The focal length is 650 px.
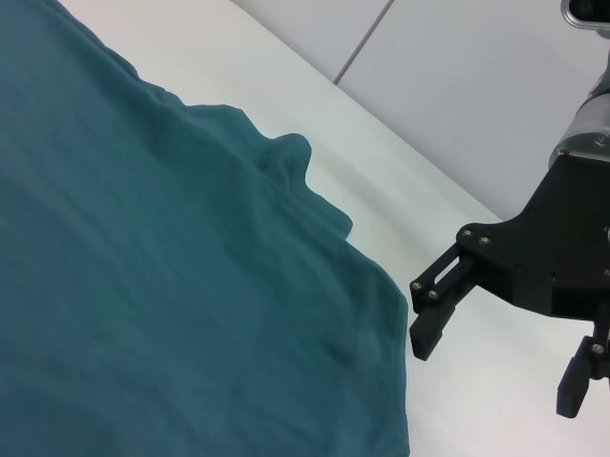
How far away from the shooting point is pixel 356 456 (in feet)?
1.061

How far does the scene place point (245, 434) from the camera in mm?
295

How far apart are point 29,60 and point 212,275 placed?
0.194 metres

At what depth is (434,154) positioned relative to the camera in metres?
0.794

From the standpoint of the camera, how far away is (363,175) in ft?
2.044

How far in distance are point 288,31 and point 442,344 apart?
1.604ft

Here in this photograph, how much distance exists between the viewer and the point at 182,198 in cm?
40.9

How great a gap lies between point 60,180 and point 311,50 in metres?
0.510

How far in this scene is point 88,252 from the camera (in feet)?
1.075

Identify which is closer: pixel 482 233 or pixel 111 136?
pixel 482 233

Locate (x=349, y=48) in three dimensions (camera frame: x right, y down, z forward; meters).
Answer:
(0.053, -0.217, 0.793)

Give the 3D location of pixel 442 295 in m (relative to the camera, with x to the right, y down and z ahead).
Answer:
(0.069, 0.033, 0.328)

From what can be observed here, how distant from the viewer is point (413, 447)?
1.177 feet

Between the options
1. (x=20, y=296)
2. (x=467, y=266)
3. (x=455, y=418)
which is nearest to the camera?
(x=20, y=296)

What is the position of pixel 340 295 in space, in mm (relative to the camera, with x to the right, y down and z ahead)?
(23, 43, 425)

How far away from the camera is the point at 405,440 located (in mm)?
354

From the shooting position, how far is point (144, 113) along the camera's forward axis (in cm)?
45.1

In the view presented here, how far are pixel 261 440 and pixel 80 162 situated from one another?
7.49 inches

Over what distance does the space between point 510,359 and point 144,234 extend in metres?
0.301

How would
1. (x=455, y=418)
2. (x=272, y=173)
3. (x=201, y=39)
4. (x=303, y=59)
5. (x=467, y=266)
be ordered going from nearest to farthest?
(x=467, y=266) < (x=455, y=418) < (x=272, y=173) < (x=201, y=39) < (x=303, y=59)

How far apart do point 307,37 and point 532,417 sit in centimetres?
52.8

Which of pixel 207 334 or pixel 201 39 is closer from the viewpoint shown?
pixel 207 334

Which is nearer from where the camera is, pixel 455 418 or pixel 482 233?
pixel 482 233
